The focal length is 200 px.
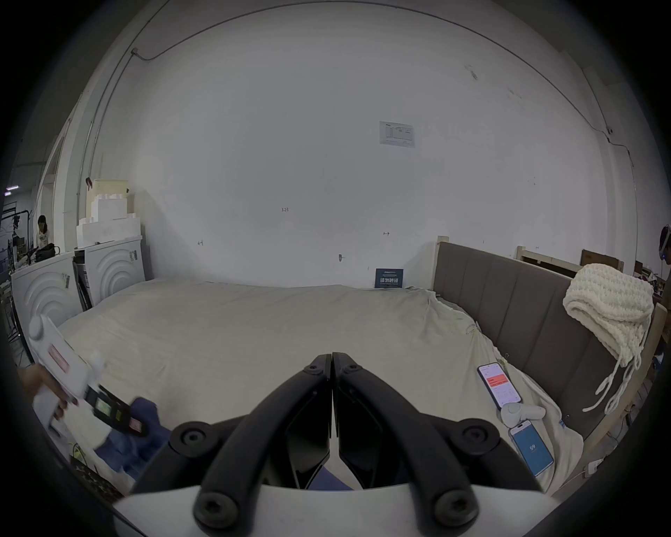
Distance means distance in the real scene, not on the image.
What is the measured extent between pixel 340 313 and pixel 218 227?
0.979 m

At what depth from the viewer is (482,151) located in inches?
38.84

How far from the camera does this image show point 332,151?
104.6cm

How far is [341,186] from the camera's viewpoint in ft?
3.594

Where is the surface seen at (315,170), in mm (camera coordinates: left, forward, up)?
(119, 1075, 578)

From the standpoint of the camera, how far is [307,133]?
1.017 metres

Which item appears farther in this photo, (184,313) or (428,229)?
(428,229)

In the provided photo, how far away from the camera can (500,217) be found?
109.4cm

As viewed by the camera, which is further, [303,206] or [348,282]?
[348,282]

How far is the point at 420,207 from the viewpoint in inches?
43.74

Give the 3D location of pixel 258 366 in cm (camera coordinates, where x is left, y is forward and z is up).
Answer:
(21.6, 48.2, -26.9)

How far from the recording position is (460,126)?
3.131 ft

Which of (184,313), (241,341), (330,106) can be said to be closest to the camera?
(241,341)

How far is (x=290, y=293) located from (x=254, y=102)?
128.9 centimetres

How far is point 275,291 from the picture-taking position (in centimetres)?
106.8

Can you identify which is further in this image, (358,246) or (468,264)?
(358,246)

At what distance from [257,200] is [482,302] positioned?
1.276 m

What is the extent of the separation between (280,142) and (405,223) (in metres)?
0.918

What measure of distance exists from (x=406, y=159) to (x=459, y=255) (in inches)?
26.02

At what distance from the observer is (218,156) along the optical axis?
3.410ft

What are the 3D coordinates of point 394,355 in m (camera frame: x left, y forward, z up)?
(-0.175, 0.549, -0.259)

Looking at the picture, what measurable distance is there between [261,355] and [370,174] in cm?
106.8

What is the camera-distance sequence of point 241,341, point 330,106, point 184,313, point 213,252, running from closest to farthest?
point 241,341 → point 184,313 → point 330,106 → point 213,252
